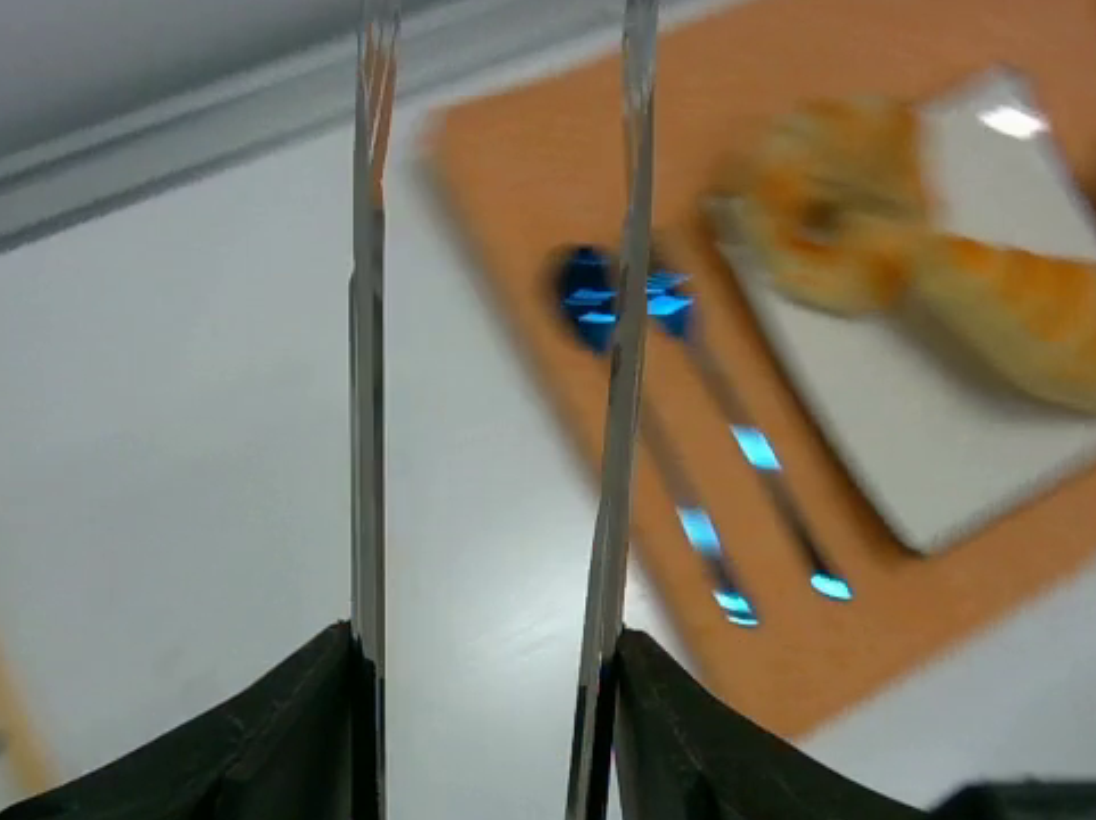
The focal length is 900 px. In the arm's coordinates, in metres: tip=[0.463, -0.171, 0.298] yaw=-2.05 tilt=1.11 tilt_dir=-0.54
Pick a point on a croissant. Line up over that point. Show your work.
Croissant: pixel (1044, 317)
Spot straight below the gripper: (434, 709)
Gap right in the image ≈ 0.292 m
Gap up in the image ≈ 0.184 m
Image right, in the arm's axes = (cos(yaw), sin(yaw)) = (cos(-2.05), sin(-2.05)) = (-0.461, -0.887)
Image up, in the arm's axes = (-sin(yaw), cos(yaw)) = (0.887, -0.461)
Move = gap right × image right + gap up × image up = 0.292 × (-0.461, -0.887) + 0.184 × (0.887, -0.461) = (0.029, -0.344) m
Target = tip + move = (0.463, -0.171) + (0.029, -0.344) = (0.492, -0.515) m
Distance to move = √(0.029² + (-0.344)²) = 0.345 m
Already lined up (within 0.02 m)? 0.345 ≥ 0.02, so no
